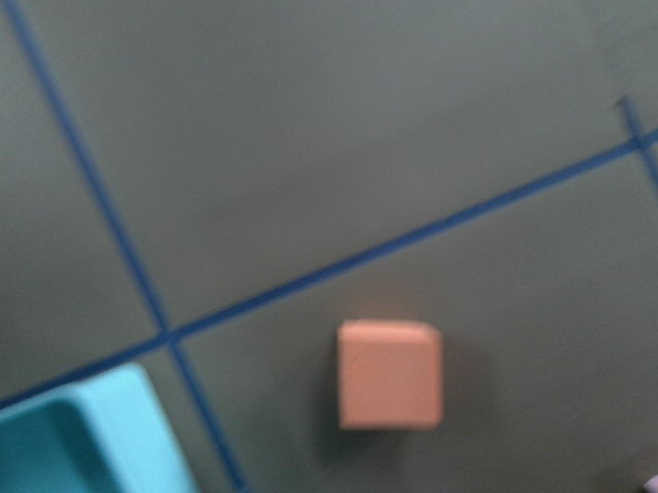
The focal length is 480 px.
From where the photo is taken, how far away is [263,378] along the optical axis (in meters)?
0.359

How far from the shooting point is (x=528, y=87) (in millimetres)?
361

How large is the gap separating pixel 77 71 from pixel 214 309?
0.673 feet

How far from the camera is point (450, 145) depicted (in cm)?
36.1

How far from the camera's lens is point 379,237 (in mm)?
360

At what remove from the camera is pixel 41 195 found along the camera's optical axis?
1.163 feet

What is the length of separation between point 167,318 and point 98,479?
0.128m

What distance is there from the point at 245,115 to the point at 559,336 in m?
0.291

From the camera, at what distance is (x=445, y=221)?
1.189ft

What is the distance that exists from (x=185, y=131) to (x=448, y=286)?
23.0 cm

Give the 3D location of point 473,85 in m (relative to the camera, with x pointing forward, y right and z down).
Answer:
(0.362, 0.109, -0.124)

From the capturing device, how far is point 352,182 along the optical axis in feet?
1.179

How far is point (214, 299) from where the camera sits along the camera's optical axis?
362mm

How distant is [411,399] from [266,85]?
249 mm

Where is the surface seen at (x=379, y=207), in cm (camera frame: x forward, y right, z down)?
(36.0, 3.8, -3.1)

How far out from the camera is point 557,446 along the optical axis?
1.190 ft

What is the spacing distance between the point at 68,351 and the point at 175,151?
17.2 cm

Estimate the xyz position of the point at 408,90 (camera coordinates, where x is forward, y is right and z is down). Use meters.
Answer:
(0.360, 0.060, -0.119)
